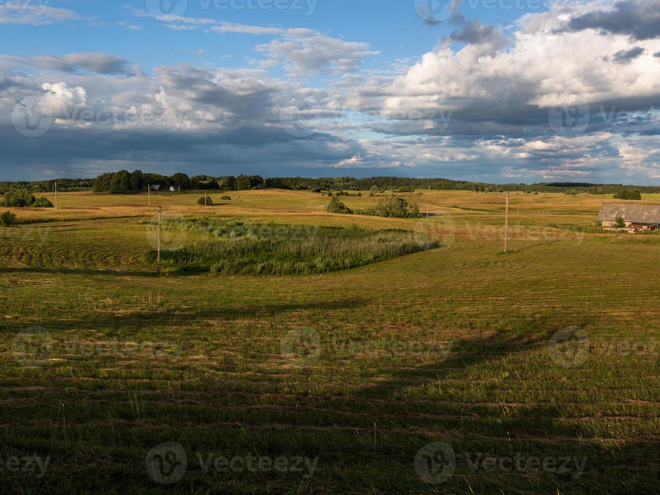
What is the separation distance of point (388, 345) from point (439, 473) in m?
6.36

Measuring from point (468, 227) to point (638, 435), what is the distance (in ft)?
219

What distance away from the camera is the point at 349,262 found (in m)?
35.9

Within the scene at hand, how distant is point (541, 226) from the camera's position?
246 ft

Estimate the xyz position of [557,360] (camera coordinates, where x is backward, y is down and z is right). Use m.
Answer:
(-9.67, 2.19, 4.42)

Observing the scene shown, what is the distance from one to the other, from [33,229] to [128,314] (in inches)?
1544

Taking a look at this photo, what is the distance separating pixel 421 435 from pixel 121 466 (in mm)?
3066

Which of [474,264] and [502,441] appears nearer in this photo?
[502,441]

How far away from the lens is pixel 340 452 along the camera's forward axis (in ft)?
16.4

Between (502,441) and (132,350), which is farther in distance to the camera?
(132,350)

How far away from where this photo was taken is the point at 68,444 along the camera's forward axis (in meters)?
4.84

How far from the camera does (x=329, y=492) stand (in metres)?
4.12

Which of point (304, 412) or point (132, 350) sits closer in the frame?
point (304, 412)

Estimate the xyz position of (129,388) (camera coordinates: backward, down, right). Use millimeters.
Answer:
(-7108, 1997, -2842)

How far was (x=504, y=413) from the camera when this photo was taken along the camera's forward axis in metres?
6.41

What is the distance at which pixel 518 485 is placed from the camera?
14.2 feet

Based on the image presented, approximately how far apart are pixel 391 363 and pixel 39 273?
64.1 ft

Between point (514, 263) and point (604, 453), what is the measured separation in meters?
29.5

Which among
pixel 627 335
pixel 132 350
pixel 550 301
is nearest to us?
pixel 132 350

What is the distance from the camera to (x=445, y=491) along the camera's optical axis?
4.17 m

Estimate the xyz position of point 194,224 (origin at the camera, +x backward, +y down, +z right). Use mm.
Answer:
(-55005, -2508, -14884)

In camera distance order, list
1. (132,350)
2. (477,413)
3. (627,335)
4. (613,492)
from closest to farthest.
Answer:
(613,492) < (477,413) < (132,350) < (627,335)

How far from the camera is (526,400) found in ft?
23.0
